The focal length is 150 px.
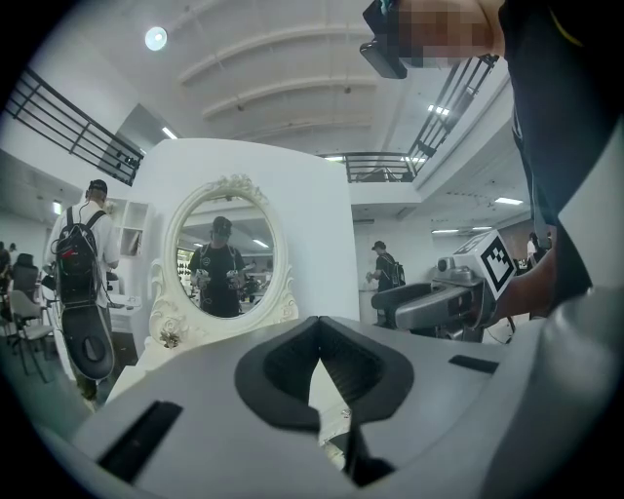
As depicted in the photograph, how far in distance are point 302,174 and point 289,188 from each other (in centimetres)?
17.0

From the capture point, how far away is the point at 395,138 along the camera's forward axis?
11.336 ft

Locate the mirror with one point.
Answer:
(221,254)

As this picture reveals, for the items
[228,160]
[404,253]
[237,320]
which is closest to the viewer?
[237,320]

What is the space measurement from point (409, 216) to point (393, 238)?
87.0 centimetres

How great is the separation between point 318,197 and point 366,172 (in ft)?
9.16

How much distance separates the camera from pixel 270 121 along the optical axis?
359.5cm

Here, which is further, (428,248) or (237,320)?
(428,248)

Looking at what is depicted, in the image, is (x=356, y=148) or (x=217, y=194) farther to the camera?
(x=356, y=148)

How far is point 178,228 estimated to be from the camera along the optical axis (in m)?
0.45

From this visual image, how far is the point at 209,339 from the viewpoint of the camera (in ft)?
1.52

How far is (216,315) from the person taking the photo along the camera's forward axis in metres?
0.53

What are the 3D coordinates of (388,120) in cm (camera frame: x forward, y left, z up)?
(311.3, -211.2, 362.8)

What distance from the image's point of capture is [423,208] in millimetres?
3166

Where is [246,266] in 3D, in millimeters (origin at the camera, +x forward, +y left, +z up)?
(689, 333, -89)

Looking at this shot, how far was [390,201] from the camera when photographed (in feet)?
9.04

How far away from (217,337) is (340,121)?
217.17 inches

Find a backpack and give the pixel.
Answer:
(83, 284)

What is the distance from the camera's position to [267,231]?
2.558 feet
